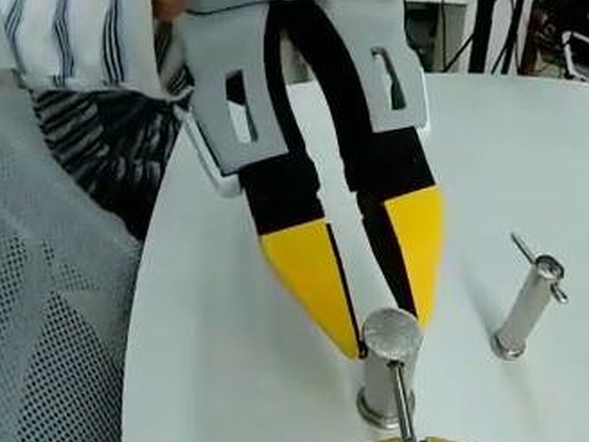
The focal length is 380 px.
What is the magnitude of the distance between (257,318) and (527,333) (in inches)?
5.43

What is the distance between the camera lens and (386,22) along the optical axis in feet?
0.418

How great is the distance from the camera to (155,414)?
0.546 feet

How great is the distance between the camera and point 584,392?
5.18 inches

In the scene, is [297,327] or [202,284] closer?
[297,327]

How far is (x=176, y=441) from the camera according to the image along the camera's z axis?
0.155 m

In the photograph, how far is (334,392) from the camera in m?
0.162

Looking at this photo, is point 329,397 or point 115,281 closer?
point 329,397

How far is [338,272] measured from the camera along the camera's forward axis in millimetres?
113

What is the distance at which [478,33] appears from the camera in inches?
25.10

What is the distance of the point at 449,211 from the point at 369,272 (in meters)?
0.078

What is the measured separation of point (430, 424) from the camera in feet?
0.464

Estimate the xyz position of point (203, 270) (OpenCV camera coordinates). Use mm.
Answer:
(-58, 29, 234)

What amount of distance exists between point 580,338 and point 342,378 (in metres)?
0.133

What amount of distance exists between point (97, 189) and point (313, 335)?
49.8 cm

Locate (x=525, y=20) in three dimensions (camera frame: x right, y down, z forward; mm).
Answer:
(1105, -1117, 1532)

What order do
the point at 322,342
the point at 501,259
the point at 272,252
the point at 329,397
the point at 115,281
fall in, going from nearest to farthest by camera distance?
the point at 272,252 < the point at 329,397 < the point at 322,342 < the point at 501,259 < the point at 115,281

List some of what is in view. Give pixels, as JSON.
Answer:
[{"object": "thin cotter pin", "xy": [406, 415]}]
